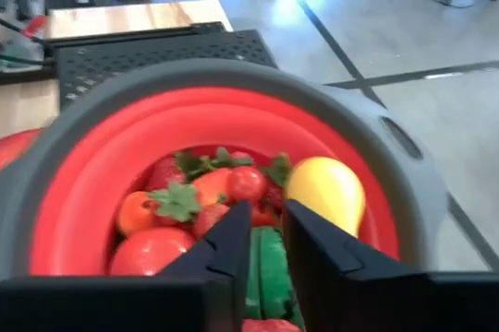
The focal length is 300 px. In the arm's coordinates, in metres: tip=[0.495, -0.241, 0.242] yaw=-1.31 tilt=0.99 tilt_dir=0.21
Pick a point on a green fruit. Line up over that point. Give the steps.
Green fruit: pixel (269, 267)
Where the gripper would land: (257, 257)
Offset right in the image ≈ 0.006 m
Offset up in the image ≈ -0.005 m
Image right, in the arm's axes = (cos(yaw), sin(yaw)) = (cos(-1.31), sin(-1.31)) = (0.258, -0.966)
Image up, in the arm's axes = (-sin(yaw), cos(yaw)) = (0.966, 0.258)
Move = offset right × image right + offset up × image up = 0.006 × (0.258, -0.966) + (-0.005) × (0.966, 0.258) = (-0.003, -0.007) m
Goal = tip + move = (0.495, -0.241) + (-0.003, -0.007) = (0.492, -0.248) m
Distance to move = √((-0.003)² + (-0.007)²) = 0.008 m
Already lined up (within 0.02 m)? 0.008 < 0.02, so yes
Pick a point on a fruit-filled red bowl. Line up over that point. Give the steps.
Fruit-filled red bowl: pixel (88, 175)
Where the gripper would land: (257, 257)
Offset right in the image ≈ -0.094 m
Offset up in the image ≈ 0.045 m
Image right, in the arm's axes = (cos(yaw), sin(yaw)) = (cos(-1.31), sin(-1.31)) = (0.258, -0.966)
Image up, in the arm's axes = (-sin(yaw), cos(yaw)) = (0.966, 0.258)
Move = offset right × image right + offset up × image up = -0.094 × (0.258, -0.966) + 0.045 × (0.966, 0.258) = (0.019, 0.102) m
Goal = tip + move = (0.495, -0.241) + (0.019, 0.102) = (0.514, -0.139) m
Distance to move = √(0.019² + 0.102²) = 0.104 m
Already lined up (within 0.02 m)? 0.104 ≥ 0.02, so no
